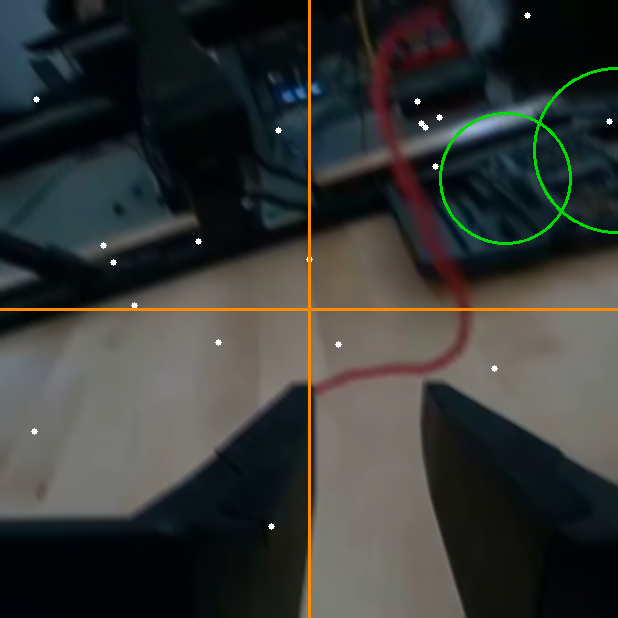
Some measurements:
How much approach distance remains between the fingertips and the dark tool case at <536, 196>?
12.1 inches
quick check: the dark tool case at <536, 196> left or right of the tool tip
Right
